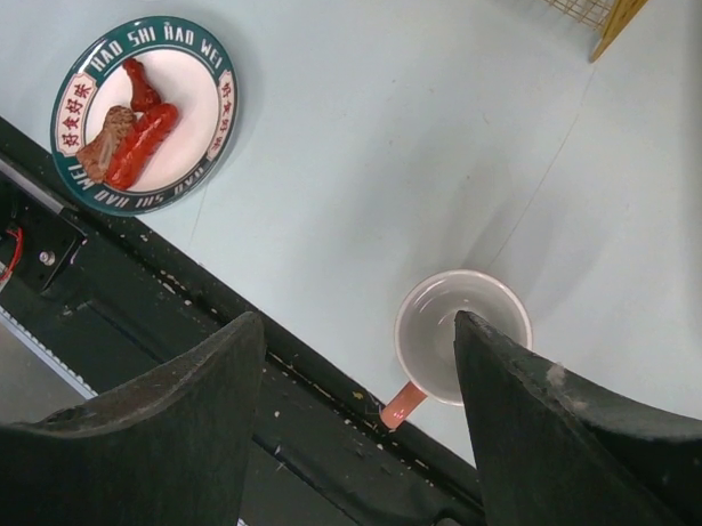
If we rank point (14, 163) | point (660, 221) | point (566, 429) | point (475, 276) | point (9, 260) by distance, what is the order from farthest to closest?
1. point (14, 163)
2. point (9, 260)
3. point (660, 221)
4. point (475, 276)
5. point (566, 429)

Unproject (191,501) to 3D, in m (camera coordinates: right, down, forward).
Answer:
(-0.027, 0.041, 0.084)

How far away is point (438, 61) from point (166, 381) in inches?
16.13

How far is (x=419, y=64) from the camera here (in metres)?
0.43

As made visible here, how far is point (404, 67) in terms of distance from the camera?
437mm

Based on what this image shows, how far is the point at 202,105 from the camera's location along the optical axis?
0.47 m

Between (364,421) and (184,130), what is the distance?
31.5cm

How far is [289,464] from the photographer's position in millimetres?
402

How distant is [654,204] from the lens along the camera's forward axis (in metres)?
0.37

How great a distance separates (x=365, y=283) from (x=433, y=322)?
0.10m

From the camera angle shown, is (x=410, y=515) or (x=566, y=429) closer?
(x=566, y=429)

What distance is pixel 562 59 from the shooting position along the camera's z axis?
40.7 centimetres

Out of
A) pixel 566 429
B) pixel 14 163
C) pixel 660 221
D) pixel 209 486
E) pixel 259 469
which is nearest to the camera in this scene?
pixel 566 429

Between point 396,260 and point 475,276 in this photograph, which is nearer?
point 475,276

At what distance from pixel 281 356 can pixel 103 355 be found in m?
0.17

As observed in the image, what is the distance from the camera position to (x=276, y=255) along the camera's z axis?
43.6cm

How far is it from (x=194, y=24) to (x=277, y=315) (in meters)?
0.29

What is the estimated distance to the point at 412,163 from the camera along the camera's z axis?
0.42 metres

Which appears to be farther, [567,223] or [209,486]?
[567,223]

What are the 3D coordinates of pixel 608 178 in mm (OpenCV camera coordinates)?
(205, -67, 383)

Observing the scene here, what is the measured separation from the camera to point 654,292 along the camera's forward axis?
364mm

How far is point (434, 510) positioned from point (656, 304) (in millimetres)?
230

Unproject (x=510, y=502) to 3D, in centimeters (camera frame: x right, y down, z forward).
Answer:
(3.0, 4.6, 9.2)
